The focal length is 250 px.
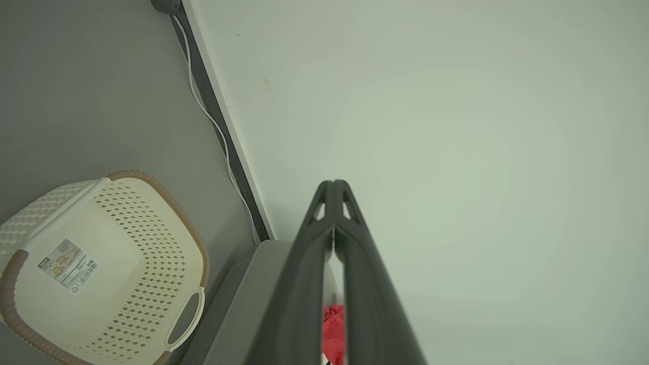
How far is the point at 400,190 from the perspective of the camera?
0.729 meters

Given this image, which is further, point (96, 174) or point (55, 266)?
point (96, 174)

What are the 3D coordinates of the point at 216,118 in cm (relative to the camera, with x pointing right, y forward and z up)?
(-29.7, 67.6, 15.7)

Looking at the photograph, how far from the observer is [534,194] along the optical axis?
0.651 m

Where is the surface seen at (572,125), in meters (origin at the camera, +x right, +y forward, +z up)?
(0.557, 0.526, 0.113)

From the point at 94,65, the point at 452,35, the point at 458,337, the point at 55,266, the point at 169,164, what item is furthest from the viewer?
the point at 458,337

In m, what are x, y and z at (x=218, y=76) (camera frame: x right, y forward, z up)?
(-0.262, 0.607, 0.246)

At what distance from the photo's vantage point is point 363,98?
0.583m

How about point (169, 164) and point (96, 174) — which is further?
point (169, 164)

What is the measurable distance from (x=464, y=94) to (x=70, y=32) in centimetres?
73.5

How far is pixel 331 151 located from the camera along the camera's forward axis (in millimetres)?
691

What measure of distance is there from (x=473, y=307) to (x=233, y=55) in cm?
122.2

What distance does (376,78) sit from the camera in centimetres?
55.1

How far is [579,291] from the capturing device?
0.767 m

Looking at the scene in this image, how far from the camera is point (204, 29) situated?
54.1 centimetres

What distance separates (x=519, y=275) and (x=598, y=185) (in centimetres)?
37.8

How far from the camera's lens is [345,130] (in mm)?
645

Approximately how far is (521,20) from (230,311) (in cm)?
84.2

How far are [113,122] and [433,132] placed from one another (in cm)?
67.4

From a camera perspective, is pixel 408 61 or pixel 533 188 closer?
pixel 408 61

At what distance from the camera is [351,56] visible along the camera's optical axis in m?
0.531

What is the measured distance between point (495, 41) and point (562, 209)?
519 mm

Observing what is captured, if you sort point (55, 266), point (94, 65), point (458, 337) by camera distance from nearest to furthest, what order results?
point (55, 266) → point (94, 65) → point (458, 337)
